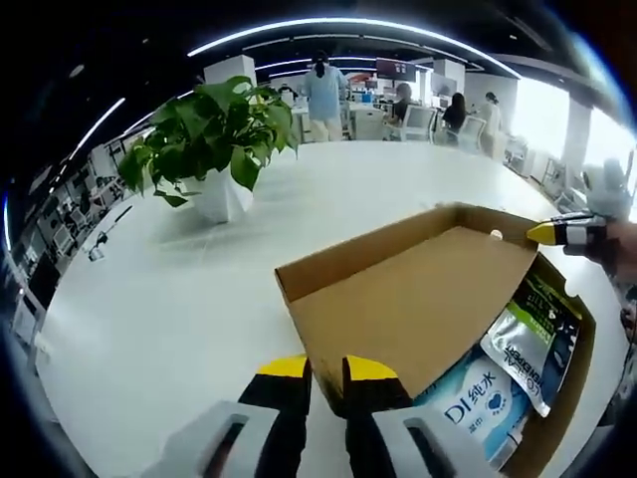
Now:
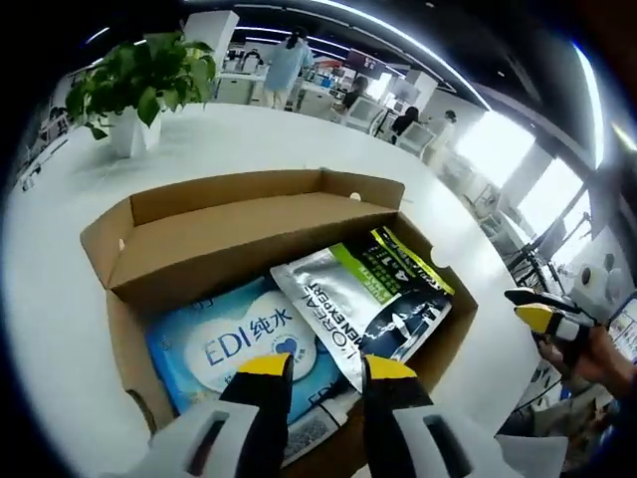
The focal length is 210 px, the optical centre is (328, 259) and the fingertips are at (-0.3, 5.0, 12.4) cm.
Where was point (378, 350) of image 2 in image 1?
[549, 384]
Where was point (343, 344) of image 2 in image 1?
[532, 386]
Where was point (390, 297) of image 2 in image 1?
[551, 338]
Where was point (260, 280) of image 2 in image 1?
[469, 354]
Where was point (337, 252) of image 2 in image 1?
[513, 310]
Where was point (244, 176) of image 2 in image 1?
[393, 228]
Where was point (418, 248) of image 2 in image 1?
[555, 284]
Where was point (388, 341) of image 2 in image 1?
[554, 375]
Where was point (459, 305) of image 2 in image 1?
[584, 326]
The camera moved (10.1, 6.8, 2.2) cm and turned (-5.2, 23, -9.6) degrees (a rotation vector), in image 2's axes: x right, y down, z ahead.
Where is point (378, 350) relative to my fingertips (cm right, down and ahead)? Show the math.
In image 1: (549, 384)
Lens distortion: too large to triangulate
Depth by eye ≈ 14.2 cm
Right of the camera ≈ 3.7 cm
Down from the camera ≈ 6.7 cm
From the fingertips = (right, down, depth) − fingertips = (3.7, 6.7, 14.2) − (-0.3, 5.0, 12.4) = (4.0, 1.7, 1.8) cm
Between the fingers? no
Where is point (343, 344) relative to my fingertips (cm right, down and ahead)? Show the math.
In image 1: (532, 386)
Lens distortion: too large to triangulate
Depth by eye ≈ 13.9 cm
Right of the camera ≈ 1.1 cm
Down from the camera ≈ 6.0 cm
From the fingertips = (right, down, depth) − fingertips = (1.1, 6.0, 13.9) − (-0.3, 5.0, 12.4) = (1.4, 1.0, 1.5) cm
Between the fingers? maybe
